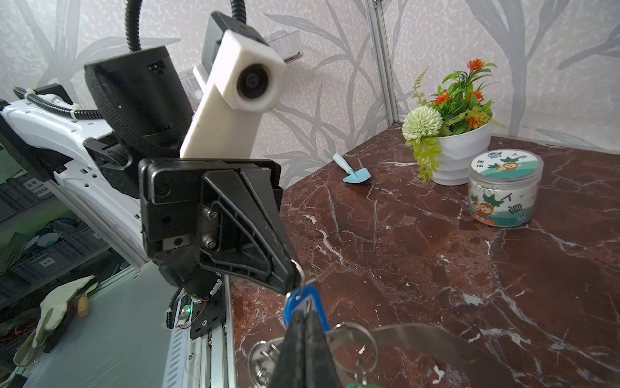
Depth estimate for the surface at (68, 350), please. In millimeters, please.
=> The surface at (68, 350) sits about 520 mm away.
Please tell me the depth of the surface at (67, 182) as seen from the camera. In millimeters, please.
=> It's 344 mm away.
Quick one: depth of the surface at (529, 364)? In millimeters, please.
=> The surface at (529, 364) sits about 226 mm away.
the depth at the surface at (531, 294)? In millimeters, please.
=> Around 269 mm.
